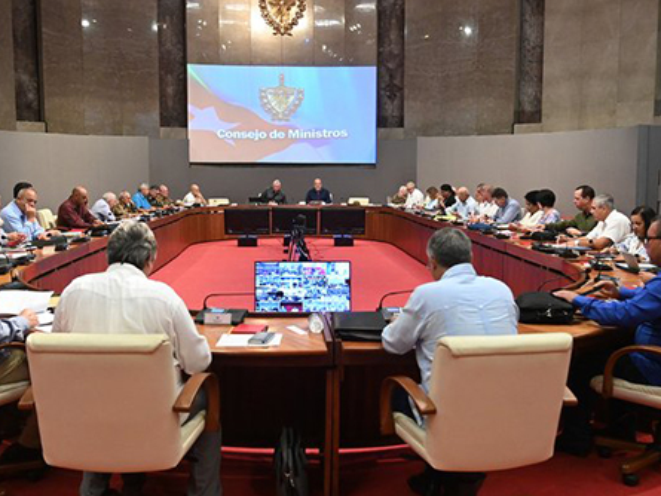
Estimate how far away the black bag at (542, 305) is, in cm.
338.3
